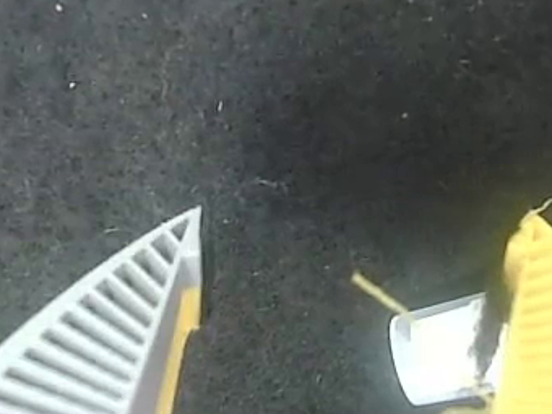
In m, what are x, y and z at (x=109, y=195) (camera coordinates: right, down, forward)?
(-0.032, -0.002, 0.143)

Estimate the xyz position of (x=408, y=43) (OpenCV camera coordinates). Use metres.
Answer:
(0.024, -0.029, 0.129)

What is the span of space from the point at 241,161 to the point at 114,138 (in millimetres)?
24

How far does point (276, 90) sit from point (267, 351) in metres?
0.06

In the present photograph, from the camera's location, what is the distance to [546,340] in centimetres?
9.8

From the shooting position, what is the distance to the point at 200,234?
121 mm

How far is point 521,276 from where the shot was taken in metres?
0.11

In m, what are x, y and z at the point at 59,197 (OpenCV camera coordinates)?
(-0.042, -0.002, 0.143)

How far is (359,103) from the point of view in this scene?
13.4 cm

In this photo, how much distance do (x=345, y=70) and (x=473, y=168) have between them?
0.03 metres

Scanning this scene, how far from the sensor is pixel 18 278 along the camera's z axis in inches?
5.96

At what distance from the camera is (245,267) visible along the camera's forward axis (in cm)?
14.9

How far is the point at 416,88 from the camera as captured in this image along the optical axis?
132 millimetres

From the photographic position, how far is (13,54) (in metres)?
0.13

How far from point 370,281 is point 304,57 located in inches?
1.90

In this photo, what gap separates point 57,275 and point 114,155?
2.9 centimetres

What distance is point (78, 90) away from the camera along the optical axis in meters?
0.13

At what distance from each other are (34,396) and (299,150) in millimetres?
67

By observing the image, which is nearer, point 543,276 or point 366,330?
point 543,276

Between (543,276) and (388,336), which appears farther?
(388,336)
